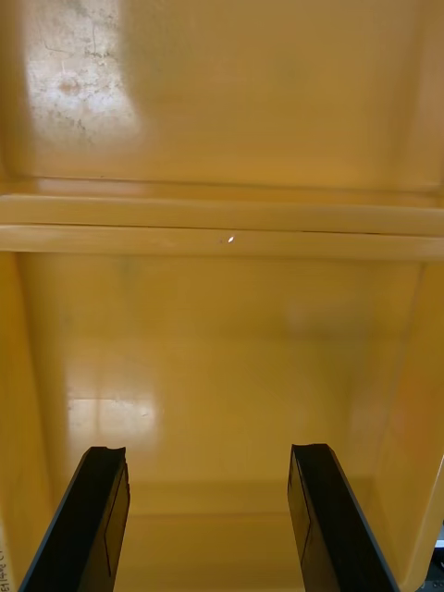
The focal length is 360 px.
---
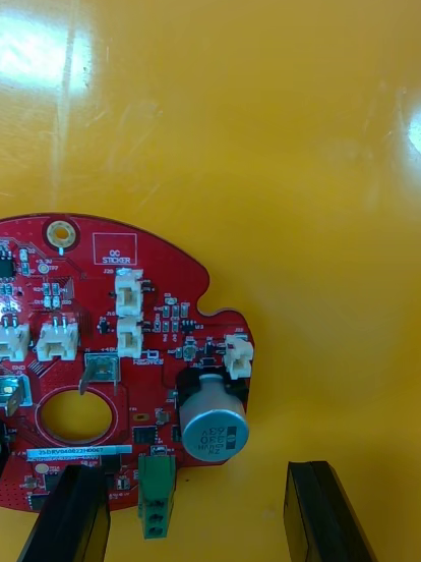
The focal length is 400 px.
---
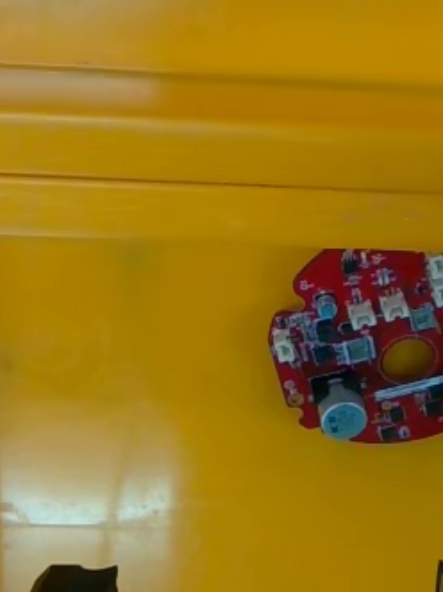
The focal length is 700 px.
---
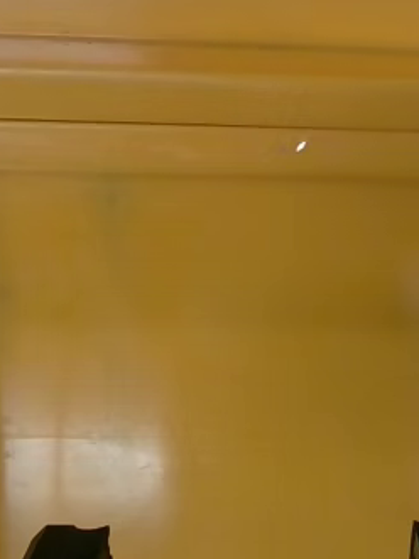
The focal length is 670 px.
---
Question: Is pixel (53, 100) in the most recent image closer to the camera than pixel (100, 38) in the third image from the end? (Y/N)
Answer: N

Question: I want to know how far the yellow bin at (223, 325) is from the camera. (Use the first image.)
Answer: 28.3 cm

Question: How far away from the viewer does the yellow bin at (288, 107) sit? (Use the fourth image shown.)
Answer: 19.0 cm

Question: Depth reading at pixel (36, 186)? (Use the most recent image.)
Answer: 26.8 cm

